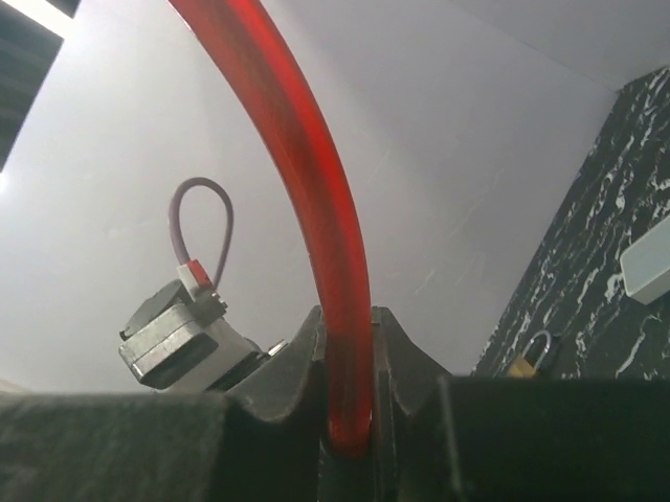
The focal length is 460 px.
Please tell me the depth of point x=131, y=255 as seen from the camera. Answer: 87.6 centimeters.
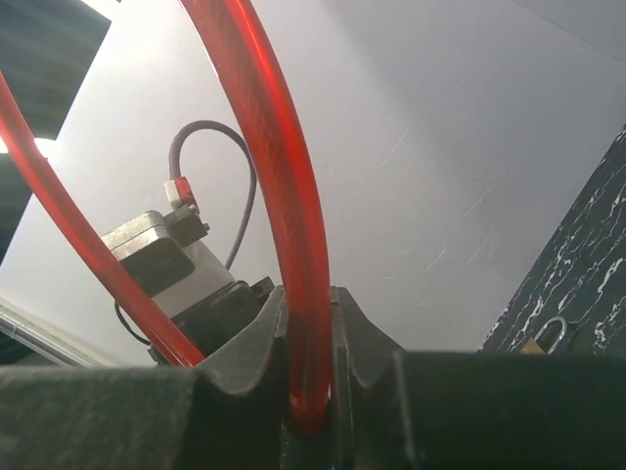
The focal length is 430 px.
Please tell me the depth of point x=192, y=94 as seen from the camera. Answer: 84.2 centimeters.
